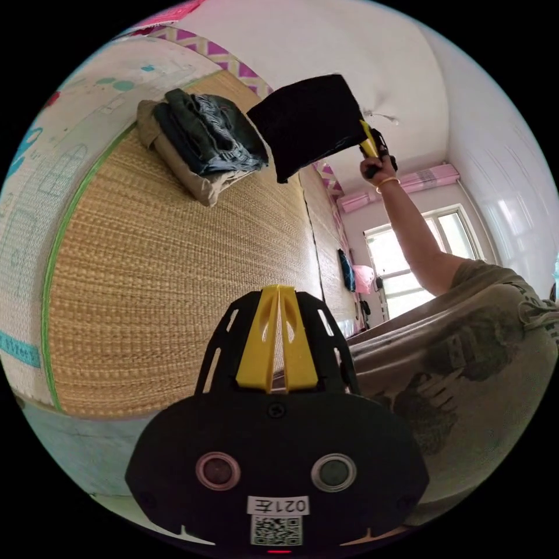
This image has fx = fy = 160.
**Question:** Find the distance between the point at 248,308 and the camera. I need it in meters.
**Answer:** Its depth is about 0.096 meters.

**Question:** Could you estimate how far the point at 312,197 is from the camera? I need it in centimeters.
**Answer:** About 122.6 centimeters from the camera.

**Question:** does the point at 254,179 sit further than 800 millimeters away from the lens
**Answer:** No.

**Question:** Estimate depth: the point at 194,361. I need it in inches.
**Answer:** I'd say 9.4 inches.

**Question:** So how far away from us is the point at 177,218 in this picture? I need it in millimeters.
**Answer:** About 274 millimeters.

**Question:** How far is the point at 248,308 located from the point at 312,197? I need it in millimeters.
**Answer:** The distance is about 1377 millimeters.

